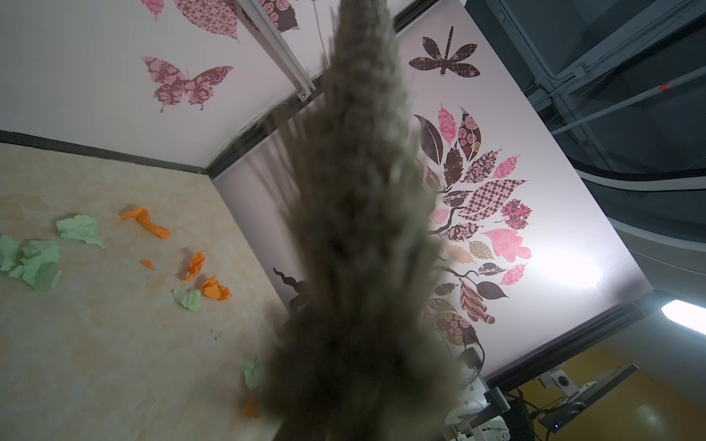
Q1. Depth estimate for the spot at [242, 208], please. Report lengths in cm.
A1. 84.9 cm

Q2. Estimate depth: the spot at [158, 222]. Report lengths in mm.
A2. 529 mm

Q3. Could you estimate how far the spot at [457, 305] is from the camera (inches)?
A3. 30.3 in

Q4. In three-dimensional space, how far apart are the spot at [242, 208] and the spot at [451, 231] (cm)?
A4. 69.6 cm

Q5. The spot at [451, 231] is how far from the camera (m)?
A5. 0.765 m

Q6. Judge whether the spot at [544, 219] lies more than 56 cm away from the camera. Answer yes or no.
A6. Yes

